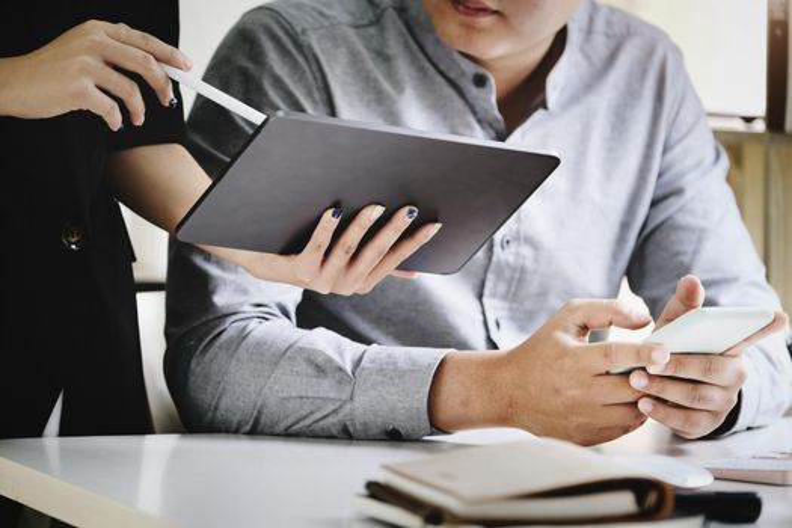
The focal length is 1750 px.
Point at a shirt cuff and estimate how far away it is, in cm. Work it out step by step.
Pixel: (394, 392)
Opposite edges: (371, 438), (415, 349)
Apparent span = sqrt((415 - 371)^2 + (438 - 349)^2) = 99 px
Actual span: about 7.5 cm
Distance from the camera = focal length * actual span / apparent span = 1750 * 7.5 / 99 = 132.6 cm
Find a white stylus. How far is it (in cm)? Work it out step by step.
Pixel: (214, 95)
Opposite edges: (160, 65), (263, 121)
Apparent span = sqrt((263 - 160)^2 + (121 - 65)^2) = 117 px
Actual span: about 8.3 cm
Distance from the camera = focal length * actual span / apparent span = 1750 * 8.3 / 117 = 124.1 cm
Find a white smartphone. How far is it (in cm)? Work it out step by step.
Pixel: (709, 331)
Opposite edges: (610, 371), (774, 313)
Apparent span = sqrt((774 - 610)^2 + (371 - 313)^2) = 174 px
Actual span: about 11.9 cm
Distance from the camera = focal length * actual span / apparent span = 1750 * 11.9 / 174 = 119.7 cm
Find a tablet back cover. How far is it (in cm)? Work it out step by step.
Pixel: (361, 180)
Opposite edges: (195, 204), (557, 165)
Apparent span = sqrt((557 - 195)^2 + (204 - 165)^2) = 364 px
Actual span: about 25.5 cm
Distance from the camera = focal length * actual span / apparent span = 1750 * 25.5 / 364 = 122.6 cm
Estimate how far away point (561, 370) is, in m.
1.251
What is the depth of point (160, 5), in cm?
144.8
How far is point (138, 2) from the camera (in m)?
1.434
